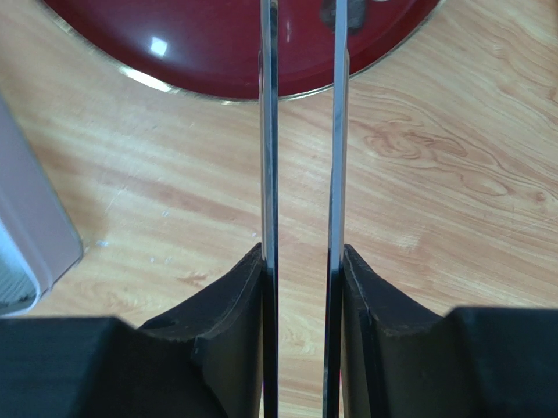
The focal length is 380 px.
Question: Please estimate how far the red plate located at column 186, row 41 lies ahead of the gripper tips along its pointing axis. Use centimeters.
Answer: To be level with the red plate located at column 186, row 41, the gripper must still advance 15.5 centimeters.

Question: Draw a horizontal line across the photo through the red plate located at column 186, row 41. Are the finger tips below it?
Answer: Yes.

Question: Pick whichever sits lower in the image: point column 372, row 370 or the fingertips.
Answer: In the image, point column 372, row 370 appears lower than the fingertips.

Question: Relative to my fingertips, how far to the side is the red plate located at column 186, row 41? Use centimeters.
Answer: For the fingers to line up with the red plate located at column 186, row 41, the hand should shift 7.5 centimeters left.

